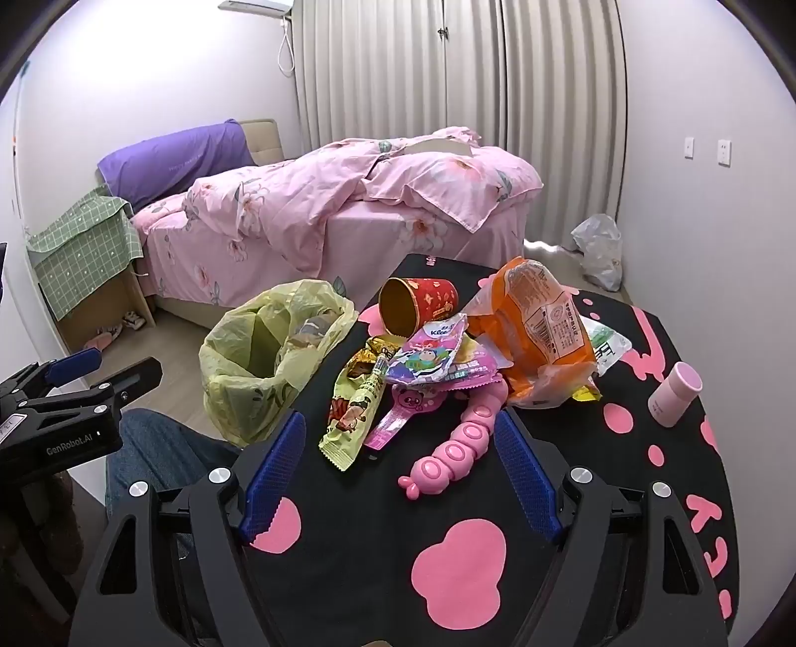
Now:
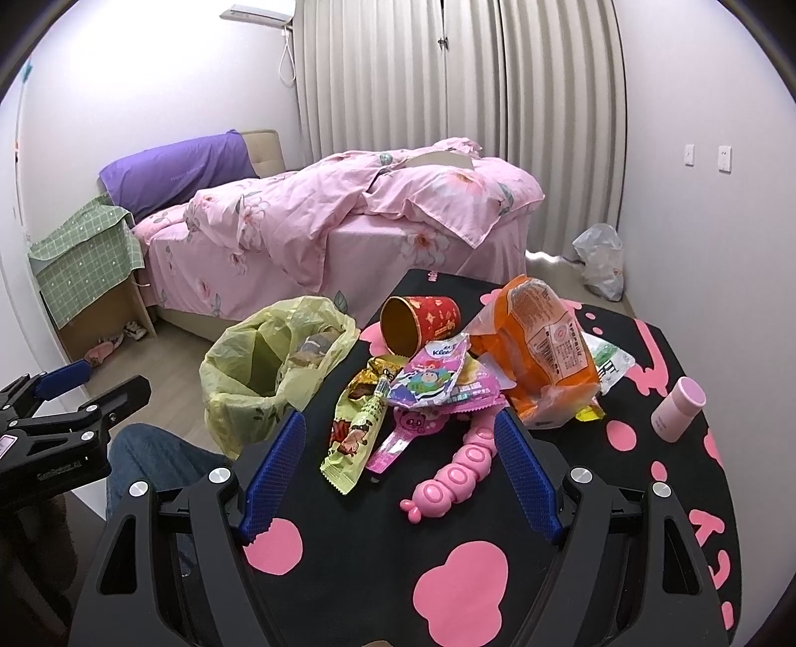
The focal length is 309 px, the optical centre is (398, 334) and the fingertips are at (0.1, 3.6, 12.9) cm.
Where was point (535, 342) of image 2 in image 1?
[532, 323]
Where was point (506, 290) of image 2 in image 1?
[503, 271]
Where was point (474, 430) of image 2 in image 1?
[472, 408]
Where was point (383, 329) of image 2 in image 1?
[382, 310]
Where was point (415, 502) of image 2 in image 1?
[413, 479]
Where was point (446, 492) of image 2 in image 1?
[444, 469]
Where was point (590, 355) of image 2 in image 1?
[586, 336]
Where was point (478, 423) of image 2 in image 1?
[476, 401]
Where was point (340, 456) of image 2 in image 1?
[338, 432]
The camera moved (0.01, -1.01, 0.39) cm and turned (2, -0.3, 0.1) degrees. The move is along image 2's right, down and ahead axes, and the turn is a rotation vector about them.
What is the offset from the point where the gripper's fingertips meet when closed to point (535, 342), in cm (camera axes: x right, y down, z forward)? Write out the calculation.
Same point in image 1: (532, 323)
Lens distortion: small
With the camera's turn undone = (532, 323) rotated by (-2, 0.3, -0.1) degrees = (534, 334)
Parallax in y = 334 - 342 = -8 px, too small to triangulate
Depth ≈ 27.9 cm
Right of the camera ≈ 13.3 cm
Down from the camera ≈ 0.8 cm
From the fingertips = (right, down, depth) - fingertips = (13.3, 0.8, 27.9) - (0.1, 3.6, 12.9) = (13.2, -2.8, 15.0) cm
If I closed now, would that point be between the fingertips? no
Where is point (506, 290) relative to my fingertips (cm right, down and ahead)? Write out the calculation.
Same point in image 1: (503, 271)
Lens distortion: small
With the camera's turn undone = (503, 271) rotated by (-2, 0.3, -0.1) degrees = (504, 282)
Parallax in y = 282 - 290 = -8 px, too small to triangulate
Depth ≈ 29.2 cm
Right of the camera ≈ 10.7 cm
Down from the camera ≈ -4.3 cm
From the fingertips = (right, down, depth) - fingertips = (10.7, -4.3, 29.2) - (0.1, 3.6, 12.9) = (10.6, -7.9, 16.3) cm
If I closed now, would that point be between the fingertips? no
